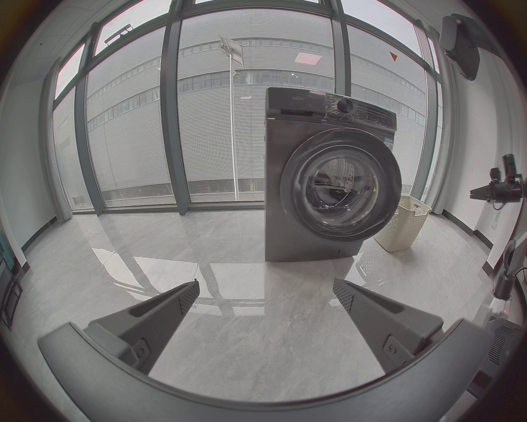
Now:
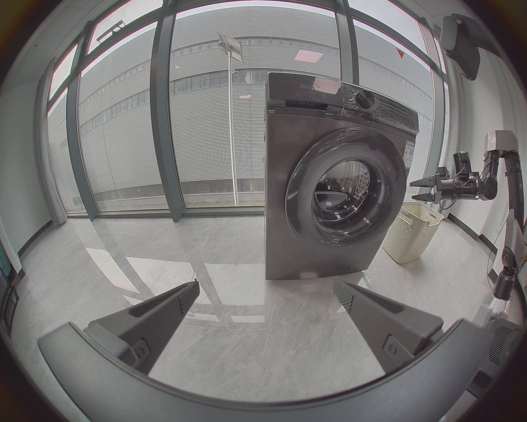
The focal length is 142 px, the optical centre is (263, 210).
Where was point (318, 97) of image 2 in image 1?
[306, 106]
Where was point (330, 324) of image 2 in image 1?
[322, 300]
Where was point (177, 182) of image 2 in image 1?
[184, 178]
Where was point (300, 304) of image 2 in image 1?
[296, 283]
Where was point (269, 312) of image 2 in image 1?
[268, 289]
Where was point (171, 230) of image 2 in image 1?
[177, 223]
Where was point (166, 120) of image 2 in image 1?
[174, 121]
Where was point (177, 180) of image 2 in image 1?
[184, 176]
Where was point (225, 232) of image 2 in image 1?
[228, 224]
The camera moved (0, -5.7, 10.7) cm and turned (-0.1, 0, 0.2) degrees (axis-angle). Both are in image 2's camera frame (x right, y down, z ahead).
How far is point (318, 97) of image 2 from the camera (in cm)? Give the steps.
In image 1: (306, 106)
Lens distortion: too large to triangulate
Depth ≈ 30.5 cm
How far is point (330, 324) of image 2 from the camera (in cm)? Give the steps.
In image 1: (322, 300)
Lens distortion: too large to triangulate
Depth ≈ 46.3 cm
